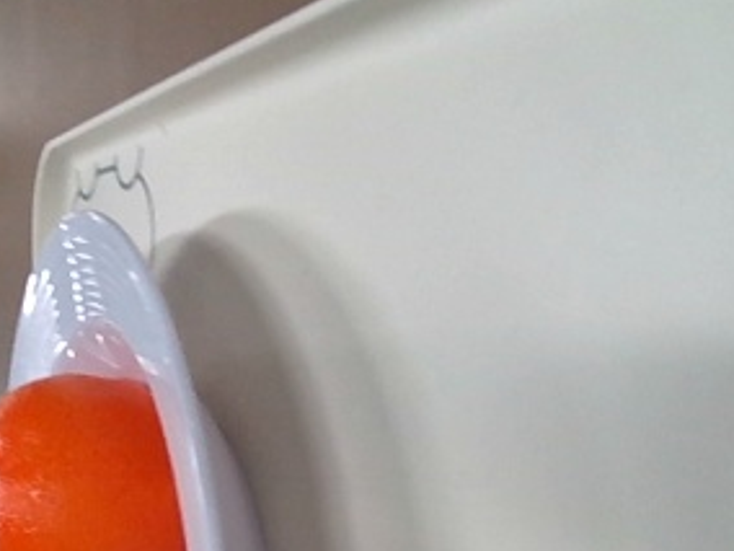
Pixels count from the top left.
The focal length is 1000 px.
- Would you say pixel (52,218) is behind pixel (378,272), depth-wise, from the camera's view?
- Yes
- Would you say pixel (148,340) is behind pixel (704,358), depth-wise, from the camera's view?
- Yes
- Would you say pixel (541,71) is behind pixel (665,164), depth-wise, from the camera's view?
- Yes
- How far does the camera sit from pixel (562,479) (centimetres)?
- Around 15.5 cm
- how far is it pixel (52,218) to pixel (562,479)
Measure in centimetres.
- Around 32.9 cm
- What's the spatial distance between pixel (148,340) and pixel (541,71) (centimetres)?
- Around 11.7 cm
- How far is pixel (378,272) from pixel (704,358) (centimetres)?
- Around 8.5 cm
